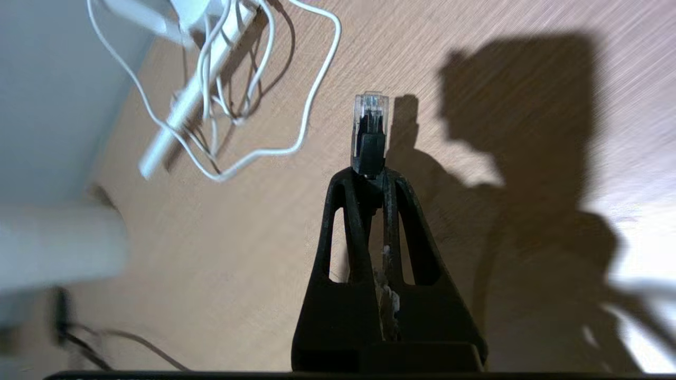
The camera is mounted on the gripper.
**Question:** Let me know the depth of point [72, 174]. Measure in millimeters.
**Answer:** Around 453 millimeters.

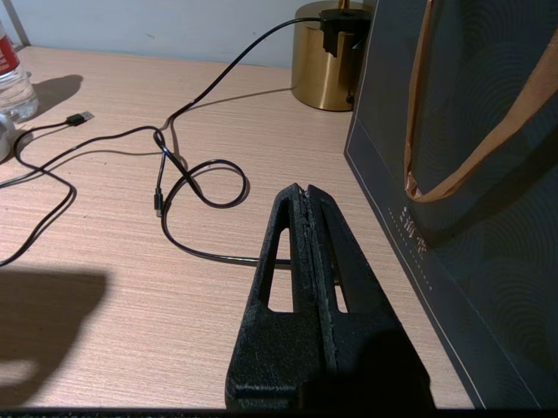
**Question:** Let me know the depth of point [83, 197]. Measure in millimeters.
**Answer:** Around 377 millimeters.

